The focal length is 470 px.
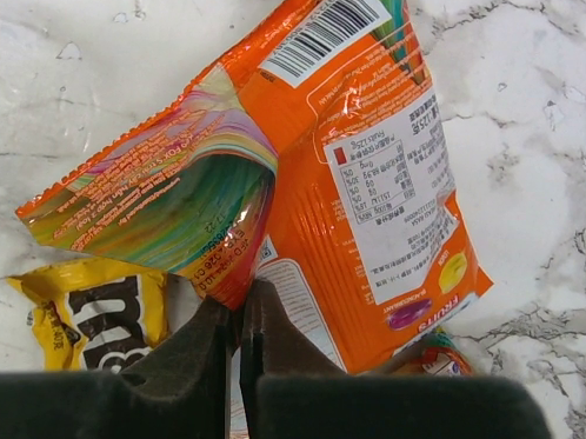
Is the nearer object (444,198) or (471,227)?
(444,198)

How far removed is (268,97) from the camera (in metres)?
0.131

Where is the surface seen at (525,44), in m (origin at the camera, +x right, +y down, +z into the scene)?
(0.098, -0.074, 0.203)

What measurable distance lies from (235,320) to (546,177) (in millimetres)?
172

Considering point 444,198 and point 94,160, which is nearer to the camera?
point 94,160

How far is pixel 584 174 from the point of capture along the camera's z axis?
0.732 ft

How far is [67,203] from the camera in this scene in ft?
0.399

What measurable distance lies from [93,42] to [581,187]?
0.722 feet

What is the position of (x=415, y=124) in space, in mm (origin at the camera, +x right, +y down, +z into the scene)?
(37, -29, 145)

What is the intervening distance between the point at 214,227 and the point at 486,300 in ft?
0.508

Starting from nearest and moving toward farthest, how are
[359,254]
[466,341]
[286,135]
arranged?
[286,135] < [359,254] < [466,341]

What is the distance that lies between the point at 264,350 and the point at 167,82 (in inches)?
4.57

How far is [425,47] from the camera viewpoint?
191 mm

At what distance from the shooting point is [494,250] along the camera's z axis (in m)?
0.217

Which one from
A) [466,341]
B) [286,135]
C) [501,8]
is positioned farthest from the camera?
[466,341]

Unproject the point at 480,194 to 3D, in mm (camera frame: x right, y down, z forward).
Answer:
(83, -11, 210)

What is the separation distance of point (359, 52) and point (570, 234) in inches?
6.10

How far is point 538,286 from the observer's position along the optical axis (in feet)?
0.746

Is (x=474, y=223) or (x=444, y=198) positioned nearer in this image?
(x=444, y=198)

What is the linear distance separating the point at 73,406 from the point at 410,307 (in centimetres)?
14.9

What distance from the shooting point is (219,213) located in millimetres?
118

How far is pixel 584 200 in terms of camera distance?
0.226 meters

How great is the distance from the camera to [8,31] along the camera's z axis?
0.150m
